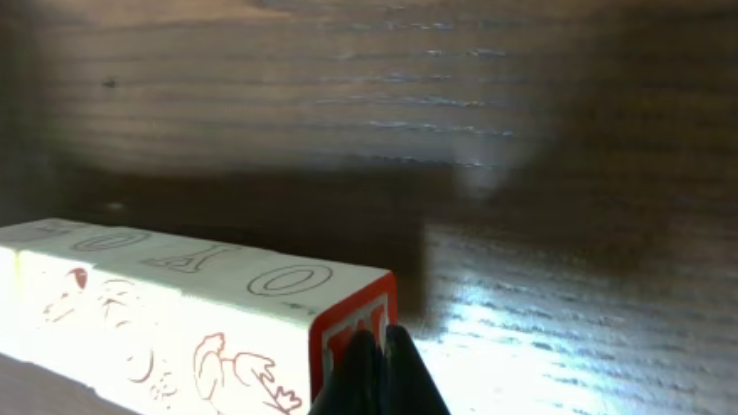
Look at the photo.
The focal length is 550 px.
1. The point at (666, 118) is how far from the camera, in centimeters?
10.0 cm from the camera.
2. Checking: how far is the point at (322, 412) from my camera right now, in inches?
About 2.6 in.
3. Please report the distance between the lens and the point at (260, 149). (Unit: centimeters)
It's about 13.6 cm away.
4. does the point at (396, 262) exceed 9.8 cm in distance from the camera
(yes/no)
Yes
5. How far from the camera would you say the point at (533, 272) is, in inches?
4.5 in, roughly.
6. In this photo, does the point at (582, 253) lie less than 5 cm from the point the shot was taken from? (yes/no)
No
